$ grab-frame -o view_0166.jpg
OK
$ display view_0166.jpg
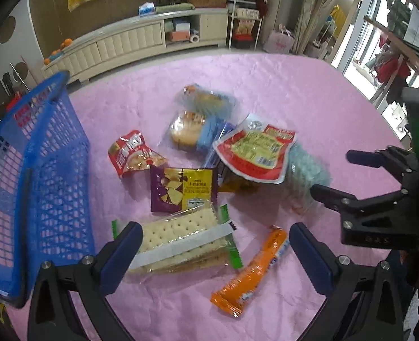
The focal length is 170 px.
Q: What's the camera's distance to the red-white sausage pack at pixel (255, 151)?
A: It's about 19cm away.
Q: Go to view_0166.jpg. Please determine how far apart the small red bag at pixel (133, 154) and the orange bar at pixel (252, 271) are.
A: About 19cm apart.
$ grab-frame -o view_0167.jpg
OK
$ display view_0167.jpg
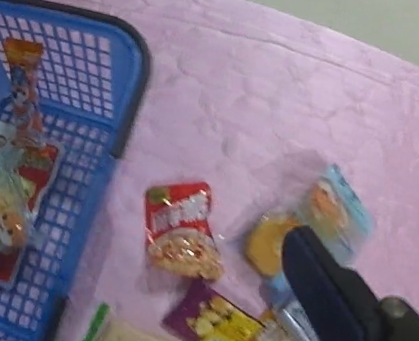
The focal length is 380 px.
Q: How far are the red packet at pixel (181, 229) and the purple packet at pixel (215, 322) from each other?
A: ~8cm
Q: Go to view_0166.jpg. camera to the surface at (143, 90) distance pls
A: About 29cm.
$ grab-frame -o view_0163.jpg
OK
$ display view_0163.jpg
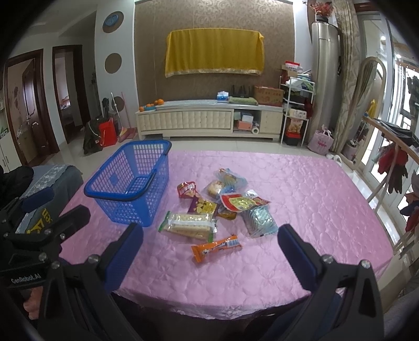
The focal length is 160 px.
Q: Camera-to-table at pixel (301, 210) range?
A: Roughly 41cm from the viewpoint.
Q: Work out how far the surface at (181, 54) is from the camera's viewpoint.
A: I'd estimate 141cm.
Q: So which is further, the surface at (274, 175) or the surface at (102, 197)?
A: The surface at (274, 175) is deeper.
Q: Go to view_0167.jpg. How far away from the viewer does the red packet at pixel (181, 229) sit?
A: Looks like 31cm.
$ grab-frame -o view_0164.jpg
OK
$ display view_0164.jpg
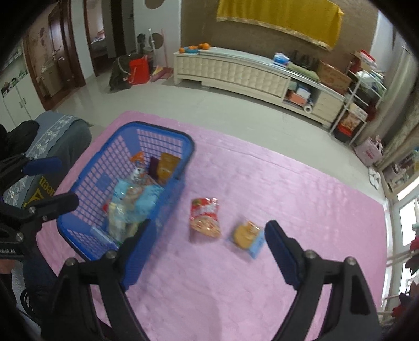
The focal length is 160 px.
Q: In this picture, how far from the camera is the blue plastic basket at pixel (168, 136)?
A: Maybe 28cm.
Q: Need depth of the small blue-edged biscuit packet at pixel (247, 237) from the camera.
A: The small blue-edged biscuit packet at pixel (247, 237) sits about 29cm away.
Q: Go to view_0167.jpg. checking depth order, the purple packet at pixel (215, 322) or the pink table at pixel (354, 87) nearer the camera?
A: The purple packet is closest.
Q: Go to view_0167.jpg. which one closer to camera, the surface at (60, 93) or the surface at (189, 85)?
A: The surface at (60, 93) is nearer the lens.
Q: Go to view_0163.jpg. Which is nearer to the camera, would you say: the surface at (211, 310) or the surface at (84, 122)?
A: It looks like the surface at (211, 310) is nearer.
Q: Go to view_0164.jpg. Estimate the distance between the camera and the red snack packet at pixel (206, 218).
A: Roughly 31cm from the viewpoint.
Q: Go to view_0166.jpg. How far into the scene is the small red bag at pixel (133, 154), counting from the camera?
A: 20cm.
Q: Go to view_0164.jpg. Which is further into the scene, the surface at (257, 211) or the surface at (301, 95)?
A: I'd go with the surface at (301, 95).
